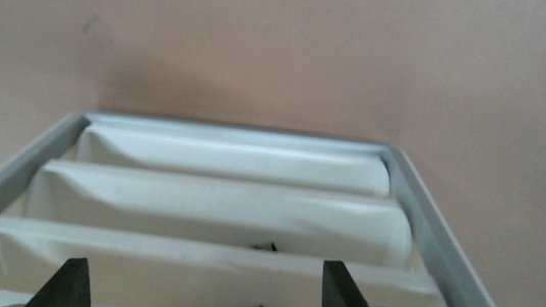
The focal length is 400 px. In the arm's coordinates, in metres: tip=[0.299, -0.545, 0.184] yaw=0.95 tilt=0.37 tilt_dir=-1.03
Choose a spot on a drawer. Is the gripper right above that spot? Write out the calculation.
Drawer: at (207, 267)
Where the gripper would land: (253, 114)
Offset right in the picture ~ -0.008 m
Offset up in the picture ~ -0.028 m
Picture right, in the arm's axes = (cos(yaw), sin(yaw)) = (cos(0.95), sin(0.95)) = (0.582, 0.813)
Picture up, in the arm's axes = (-sin(yaw), cos(yaw)) = (-0.813, 0.582)
Move = offset right * picture right + offset up * picture up = -0.008 * (0.582, 0.813) + (-0.028) * (-0.813, 0.582) = (0.018, -0.023) m
Target = tip + move = (0.299, -0.545) + (0.018, -0.023) = (0.317, -0.568) m
Length of the move = sqrt(0.018**2 + (-0.023)**2) = 0.029 m
Lined up (within 0.02 m)? 0.029 >= 0.02, so no
